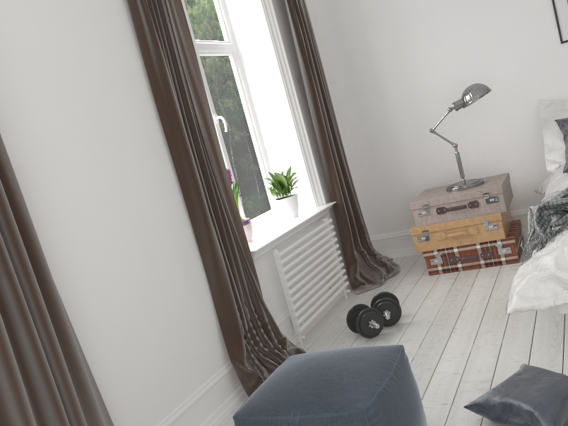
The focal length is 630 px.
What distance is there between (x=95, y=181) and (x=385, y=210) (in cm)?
311

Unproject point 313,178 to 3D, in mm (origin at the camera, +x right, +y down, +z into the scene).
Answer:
(218, -257, 4636)

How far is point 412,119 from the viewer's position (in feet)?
16.5

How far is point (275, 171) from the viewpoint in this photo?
4.71 m

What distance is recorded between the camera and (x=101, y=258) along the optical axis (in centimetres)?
260

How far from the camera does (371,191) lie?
5.30 meters

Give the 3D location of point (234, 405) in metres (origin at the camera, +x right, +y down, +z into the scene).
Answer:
(-0.25, 0.97, 3.18)

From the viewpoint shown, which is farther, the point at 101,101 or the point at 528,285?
the point at 101,101

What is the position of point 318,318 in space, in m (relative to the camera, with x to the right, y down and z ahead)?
(0.23, 0.71, 4.20)

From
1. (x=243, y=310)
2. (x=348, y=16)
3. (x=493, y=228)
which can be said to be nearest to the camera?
(x=243, y=310)

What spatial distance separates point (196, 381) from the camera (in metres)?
2.98

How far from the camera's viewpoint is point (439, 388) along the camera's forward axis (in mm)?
2759

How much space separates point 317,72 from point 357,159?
91 cm

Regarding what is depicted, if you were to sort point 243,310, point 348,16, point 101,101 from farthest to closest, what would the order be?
point 348,16 → point 243,310 → point 101,101

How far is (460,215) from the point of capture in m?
4.31

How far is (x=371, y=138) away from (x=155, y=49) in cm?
253

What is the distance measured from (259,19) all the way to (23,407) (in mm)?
3267

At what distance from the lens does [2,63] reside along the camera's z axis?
2.34m

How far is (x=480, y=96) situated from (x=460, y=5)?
79 centimetres

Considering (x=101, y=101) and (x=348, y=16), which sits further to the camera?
(x=348, y=16)

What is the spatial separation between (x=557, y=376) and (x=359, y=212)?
8.68 ft

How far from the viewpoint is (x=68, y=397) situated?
6.87 ft

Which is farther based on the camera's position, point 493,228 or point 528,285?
point 493,228
